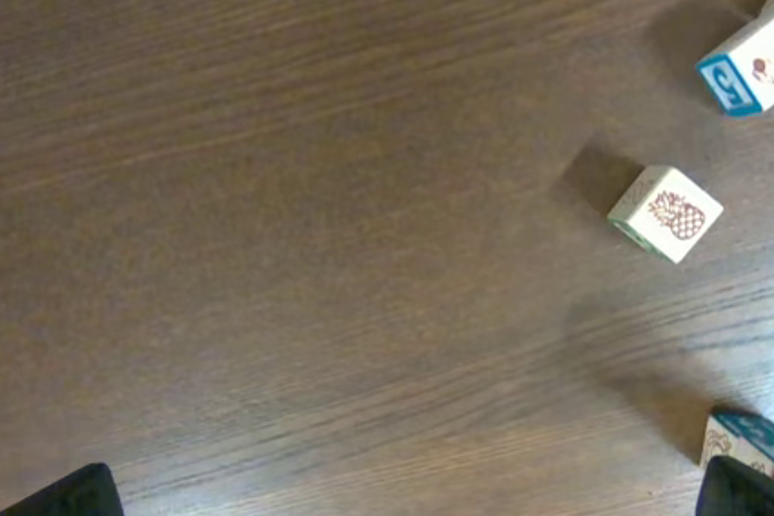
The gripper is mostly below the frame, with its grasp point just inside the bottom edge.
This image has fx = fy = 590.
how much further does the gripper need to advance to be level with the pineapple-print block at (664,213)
~0.169 m
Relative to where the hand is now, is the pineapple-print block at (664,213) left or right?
right
